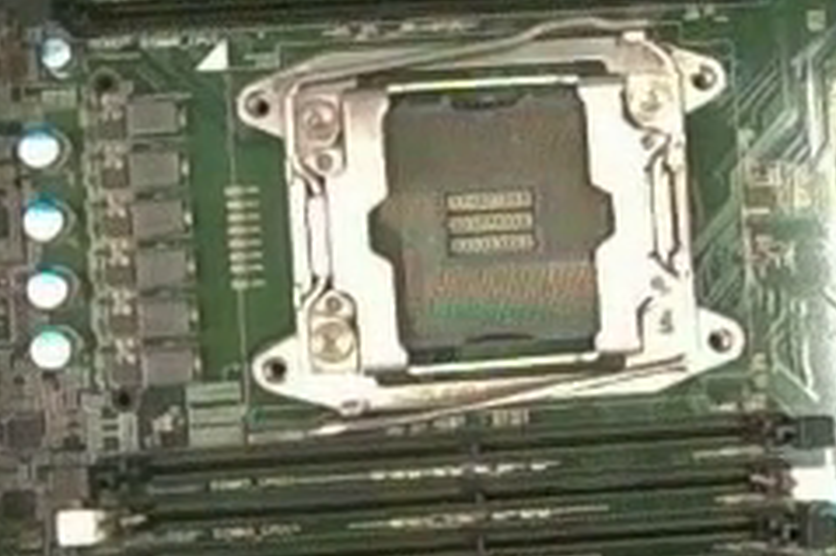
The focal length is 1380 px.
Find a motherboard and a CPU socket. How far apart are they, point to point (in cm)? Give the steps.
Motherboard: at (369, 253), depth ≈ 28.6 cm
CPU socket: at (484, 190), depth ≈ 29.1 cm
Gap across the image ≈ 2.7 cm
Depth gap = 29.1 − 28.6 = 0.5 cm
Total distance = √(gap across the image² + depth gap²) = √(2.7² + 0.5²) = 2.7 cm
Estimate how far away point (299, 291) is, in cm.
28.9
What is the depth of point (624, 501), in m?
0.292
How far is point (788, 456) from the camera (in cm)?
29.2
